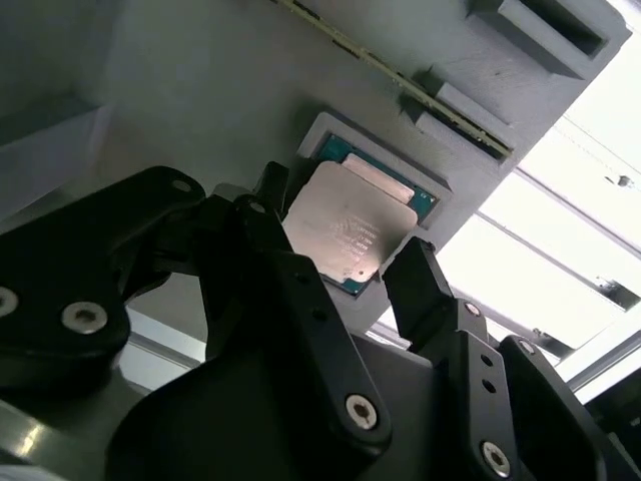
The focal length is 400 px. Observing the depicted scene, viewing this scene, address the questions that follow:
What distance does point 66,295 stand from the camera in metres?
0.062

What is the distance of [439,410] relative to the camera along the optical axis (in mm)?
79

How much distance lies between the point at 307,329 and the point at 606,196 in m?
0.156

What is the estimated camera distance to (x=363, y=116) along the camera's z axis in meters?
0.145

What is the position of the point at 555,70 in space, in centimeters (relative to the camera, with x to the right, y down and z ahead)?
(7.6, -5.4, 12.5)

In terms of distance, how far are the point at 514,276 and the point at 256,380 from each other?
153mm

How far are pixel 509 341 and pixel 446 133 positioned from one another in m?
0.064

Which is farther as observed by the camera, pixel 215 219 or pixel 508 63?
pixel 508 63

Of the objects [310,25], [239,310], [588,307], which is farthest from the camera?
[588,307]

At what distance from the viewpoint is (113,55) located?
13.8 centimetres

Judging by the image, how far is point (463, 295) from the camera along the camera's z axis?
189 millimetres

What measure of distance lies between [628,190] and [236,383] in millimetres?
176

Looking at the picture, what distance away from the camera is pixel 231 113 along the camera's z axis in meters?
0.146

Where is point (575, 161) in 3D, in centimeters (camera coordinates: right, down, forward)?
(10.2, -3.1, 15.6)

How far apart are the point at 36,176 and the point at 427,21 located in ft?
0.446

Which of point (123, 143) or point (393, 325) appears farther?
point (393, 325)

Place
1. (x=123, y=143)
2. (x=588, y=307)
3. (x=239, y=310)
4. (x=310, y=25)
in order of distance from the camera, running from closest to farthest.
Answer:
(x=239, y=310) < (x=310, y=25) < (x=123, y=143) < (x=588, y=307)

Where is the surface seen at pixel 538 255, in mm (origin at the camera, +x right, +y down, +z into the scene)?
(99, 7, 178)

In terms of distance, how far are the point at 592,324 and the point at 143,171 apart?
0.212 m

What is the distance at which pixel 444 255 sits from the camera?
0.178 meters

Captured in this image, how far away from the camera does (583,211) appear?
0.167m

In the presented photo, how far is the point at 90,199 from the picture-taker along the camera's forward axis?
8.4 cm

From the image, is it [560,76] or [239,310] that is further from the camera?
[560,76]
